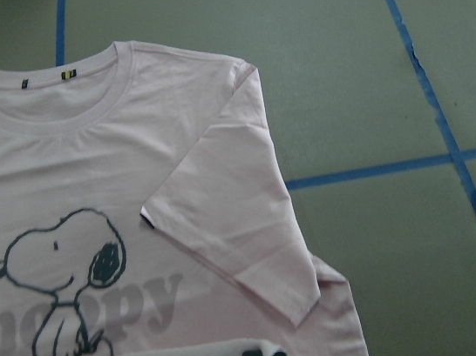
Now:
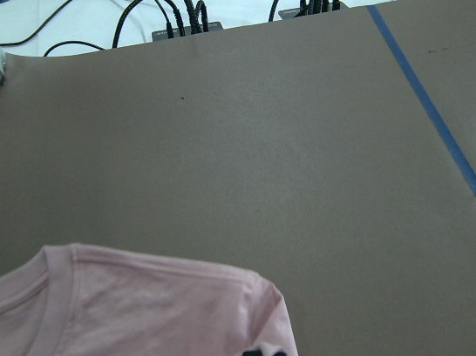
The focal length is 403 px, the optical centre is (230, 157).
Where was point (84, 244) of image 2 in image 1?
[138, 41]
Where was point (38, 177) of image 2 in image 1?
[108, 5]
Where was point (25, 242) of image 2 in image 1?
[102, 40]
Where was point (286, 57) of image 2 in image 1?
out of view
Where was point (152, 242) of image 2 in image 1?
[180, 42]
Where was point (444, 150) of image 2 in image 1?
out of view
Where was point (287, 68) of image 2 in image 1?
out of view
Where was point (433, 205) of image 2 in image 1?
[365, 28]
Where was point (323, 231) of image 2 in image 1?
[289, 40]
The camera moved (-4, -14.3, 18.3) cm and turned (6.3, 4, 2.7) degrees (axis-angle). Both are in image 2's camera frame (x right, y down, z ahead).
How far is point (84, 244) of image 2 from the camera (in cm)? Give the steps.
Match in image 1: (138, 41)
Lens distortion: small
Without the rotation = (138, 41) rotated by (-6.3, -4, -2.7) degrees = (106, 91)
Shift in y = 91 - 244 = -153 px
Pixels from centre = 91 - 157 = -66 px
Depth = (focal length * move down - pixels from centre * move ahead) / shift = (403 * (-14.3) - (-66) * 18.3) / (-153) = (-5762.9 - (-1207.8)) / (-153) = -4555.1 / (-153) = 29.8 cm
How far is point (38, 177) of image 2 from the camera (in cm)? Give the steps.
Match in image 1: (108, 5)
Lens distortion: small
Without the rotation = (108, 5) rotated by (-6.3, -4, -2.7) degrees = (75, 57)
Shift in y = 57 - 177 = -120 px
Pixels from centre = 57 - 157 = -100 px
Depth = (focal length * move down - pixels from centre * move ahead) / shift = (403 * (-14.3) - (-100) * 18.3) / (-120) = (-5762.9 - (-1830)) / (-120) = -3932.9 / (-120) = 32.8 cm
